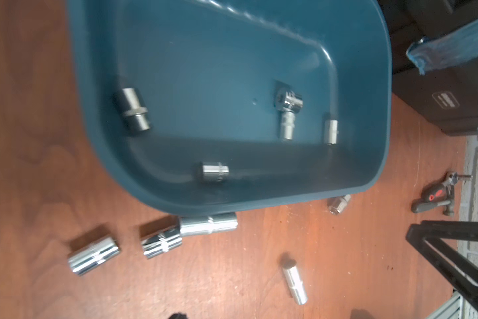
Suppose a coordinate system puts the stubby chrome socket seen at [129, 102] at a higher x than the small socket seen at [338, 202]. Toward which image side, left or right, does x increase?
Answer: Left
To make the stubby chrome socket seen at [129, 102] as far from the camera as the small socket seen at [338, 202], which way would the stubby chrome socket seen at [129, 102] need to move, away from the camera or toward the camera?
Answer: Away from the camera
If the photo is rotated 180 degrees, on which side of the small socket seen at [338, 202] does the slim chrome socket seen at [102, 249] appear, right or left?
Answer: Right
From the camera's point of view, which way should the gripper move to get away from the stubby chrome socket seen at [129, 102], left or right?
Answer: Right
